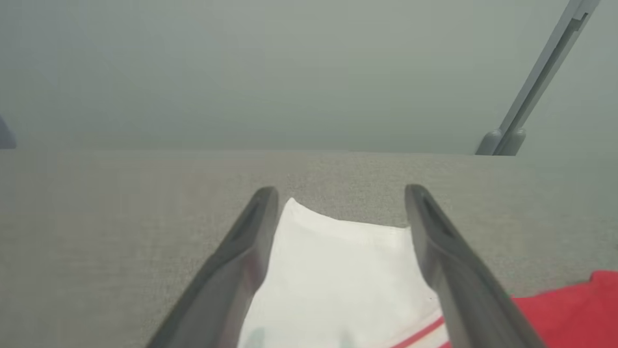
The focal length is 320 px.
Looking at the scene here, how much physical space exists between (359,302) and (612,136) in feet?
2.722

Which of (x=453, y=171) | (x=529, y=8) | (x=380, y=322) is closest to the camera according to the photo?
(x=380, y=322)

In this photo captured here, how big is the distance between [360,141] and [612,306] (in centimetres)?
45.4

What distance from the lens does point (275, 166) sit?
28.3 cm

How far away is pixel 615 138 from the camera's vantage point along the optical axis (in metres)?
0.645

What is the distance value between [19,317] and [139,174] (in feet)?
0.376

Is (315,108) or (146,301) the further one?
(315,108)

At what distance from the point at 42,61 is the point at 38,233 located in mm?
382

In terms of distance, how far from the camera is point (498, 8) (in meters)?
0.450

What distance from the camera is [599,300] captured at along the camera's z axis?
0.192 m

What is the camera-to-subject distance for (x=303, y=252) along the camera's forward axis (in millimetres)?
206

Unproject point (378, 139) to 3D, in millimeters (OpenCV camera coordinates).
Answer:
(136, -67, 605)

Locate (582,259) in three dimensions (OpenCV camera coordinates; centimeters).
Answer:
(22.3, 7.1, 23.1)

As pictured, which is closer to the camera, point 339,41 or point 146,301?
point 146,301

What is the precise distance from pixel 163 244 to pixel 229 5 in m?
0.359

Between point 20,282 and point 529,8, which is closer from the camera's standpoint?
point 20,282

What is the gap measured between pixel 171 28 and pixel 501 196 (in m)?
0.468

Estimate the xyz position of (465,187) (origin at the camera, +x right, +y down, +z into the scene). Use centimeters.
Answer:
(14.9, 1.3, 28.7)

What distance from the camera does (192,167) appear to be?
271mm

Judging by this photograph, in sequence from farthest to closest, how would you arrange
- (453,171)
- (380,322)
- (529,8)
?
1. (529,8)
2. (453,171)
3. (380,322)

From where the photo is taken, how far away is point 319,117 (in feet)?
1.894

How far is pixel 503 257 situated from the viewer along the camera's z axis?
8.79 inches

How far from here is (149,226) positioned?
0.716ft
